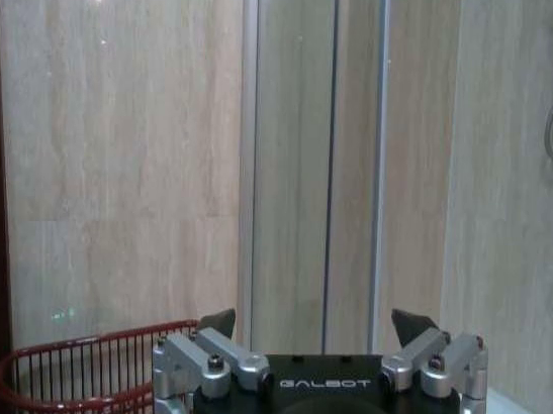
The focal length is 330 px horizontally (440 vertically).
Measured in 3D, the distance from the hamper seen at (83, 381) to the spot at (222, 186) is 48.6 centimeters.
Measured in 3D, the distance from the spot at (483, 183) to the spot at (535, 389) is 53.1 centimeters.
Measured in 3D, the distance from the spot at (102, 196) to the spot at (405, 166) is 97.8 centimeters.
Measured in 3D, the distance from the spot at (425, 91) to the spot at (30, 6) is 117.6 centimeters.
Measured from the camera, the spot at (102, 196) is 80.8 centimeters away.
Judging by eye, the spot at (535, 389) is 99.6 centimeters from the camera.
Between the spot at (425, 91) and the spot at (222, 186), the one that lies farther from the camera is the spot at (425, 91).
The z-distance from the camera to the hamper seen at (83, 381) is 81.5 centimeters.
